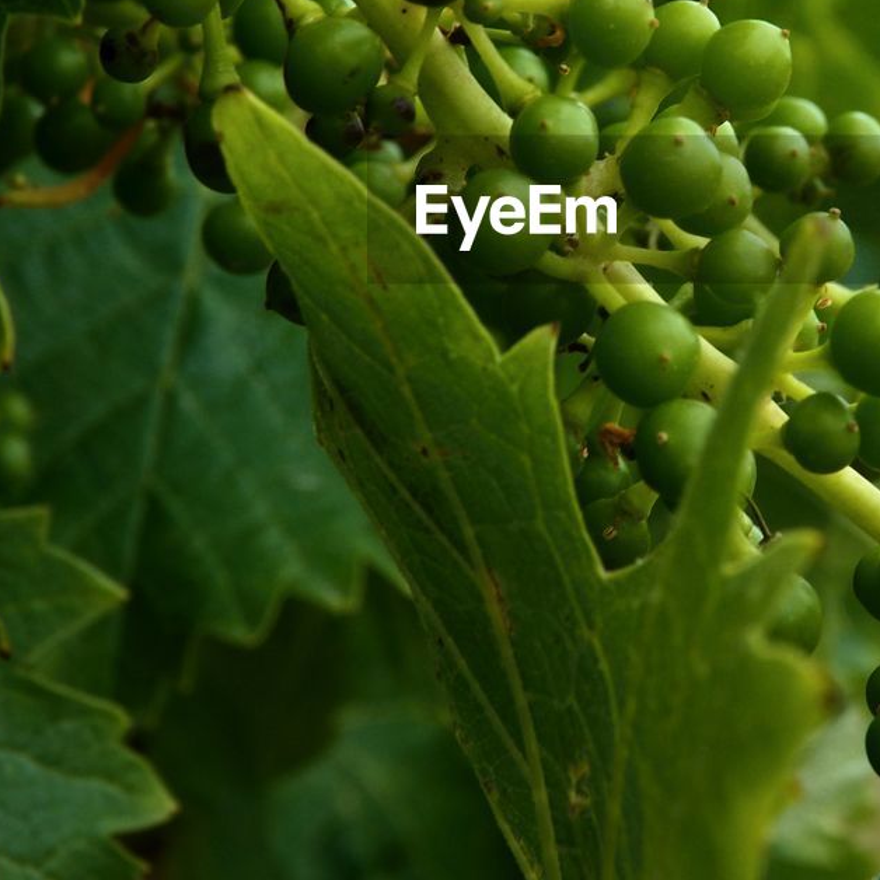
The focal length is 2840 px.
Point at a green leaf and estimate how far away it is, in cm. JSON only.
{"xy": [168, 435], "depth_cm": 22.9}
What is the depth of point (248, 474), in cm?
23.1
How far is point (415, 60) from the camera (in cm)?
12.9
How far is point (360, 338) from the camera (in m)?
0.12
